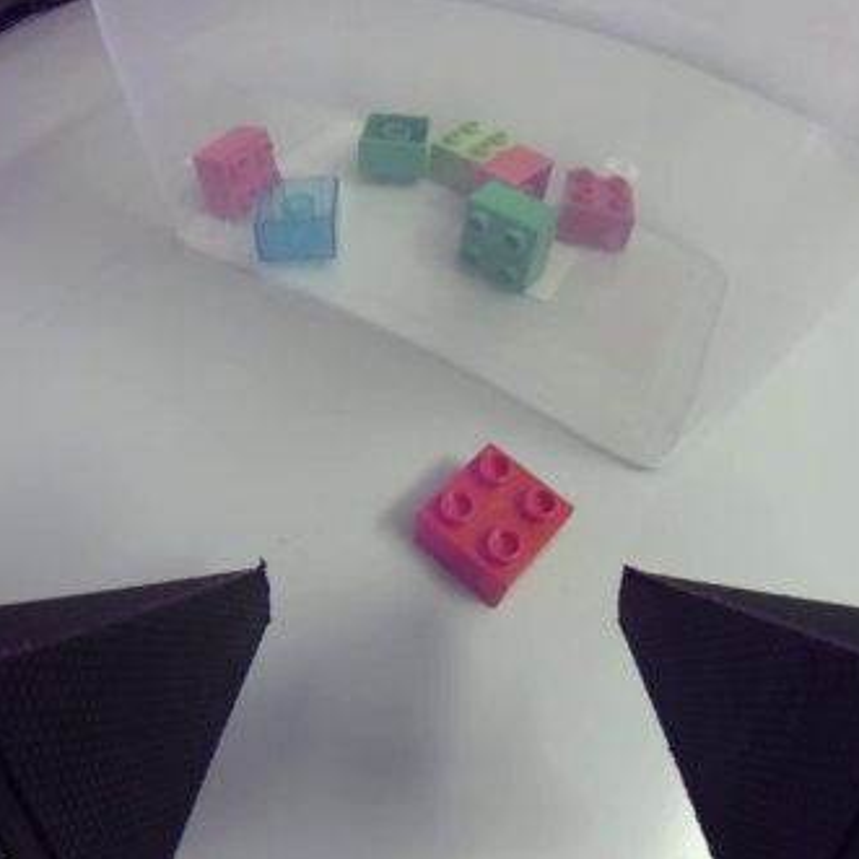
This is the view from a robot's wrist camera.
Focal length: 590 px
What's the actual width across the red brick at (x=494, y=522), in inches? 1.2 in
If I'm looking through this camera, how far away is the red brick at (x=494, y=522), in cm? 15.7 cm
